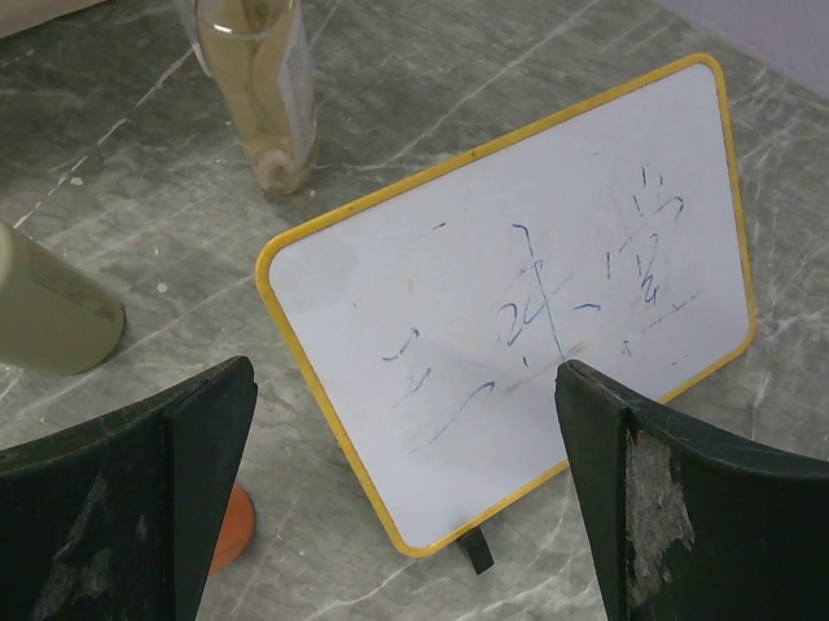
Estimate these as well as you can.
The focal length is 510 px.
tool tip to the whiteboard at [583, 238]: 7.3 inches
